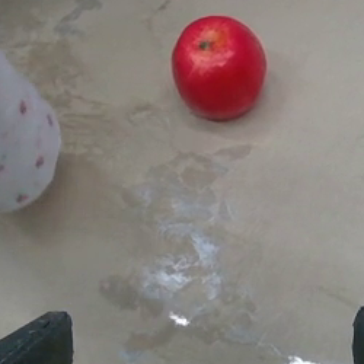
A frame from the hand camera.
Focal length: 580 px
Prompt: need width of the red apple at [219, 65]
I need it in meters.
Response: 0.076 m

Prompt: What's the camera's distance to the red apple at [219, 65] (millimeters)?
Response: 438 mm

